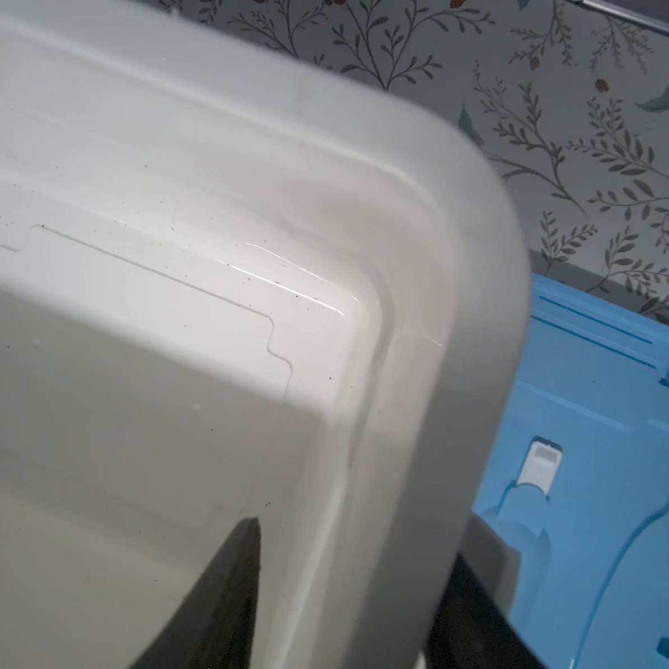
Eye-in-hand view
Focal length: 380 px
The Euclidean distance from the gripper fingertips to the blue lid near (668, 423) is 23.9 cm.
